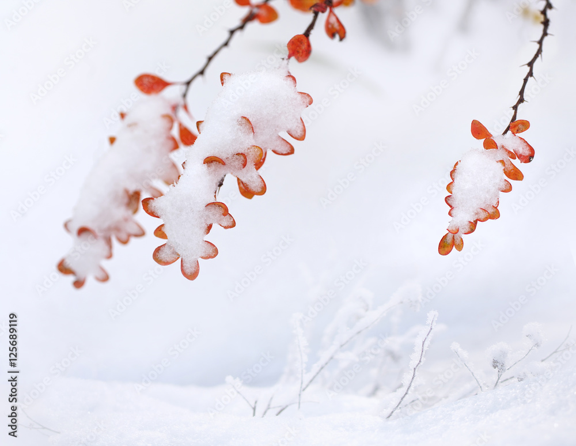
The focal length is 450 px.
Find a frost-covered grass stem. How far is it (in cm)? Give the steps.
Pixel: (417, 363)
Endpoints: (387, 419), (436, 313)
Span in pixels = √((436 - 387)² + (419 - 313)²) = 117 px
Actual span ≈ 6.1 cm
Depth = focal length · actual span / span in pixels = 450 · 6.1 / 117 = 23.5 cm
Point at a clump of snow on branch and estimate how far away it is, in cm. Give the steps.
Pixel: (224, 155)
Endpoints: (162, 263), (286, 67)
Span in pixels = √((286 - 162)² + (263 - 67)²) = 232 px
Actual span ≈ 10.4 cm
Depth = focal length · actual span / span in pixels = 450 · 10.4 / 232 = 20.2 cm
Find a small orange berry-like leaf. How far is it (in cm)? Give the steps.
Pixel: (151, 84)
Endpoints: (134, 82), (170, 84)
Span in pixels = √((170 - 134)² + (84 - 82)²) = 36 px
Actual span ≈ 1.9 cm
Depth = focal length · actual span / span in pixels = 450 · 1.9 / 36 = 23.8 cm
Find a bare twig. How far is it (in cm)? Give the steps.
Pixel: (338, 350)
Endpoints: (276, 414), (400, 301)
Span in pixels = √((400 - 276)² + (414 - 301)²) = 168 px
Actual span ≈ 10.4 cm
Depth = focal length · actual span / span in pixels = 450 · 10.4 / 168 = 27.9 cm
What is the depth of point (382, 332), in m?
0.298
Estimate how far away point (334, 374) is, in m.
0.309
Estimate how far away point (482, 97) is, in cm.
31.9
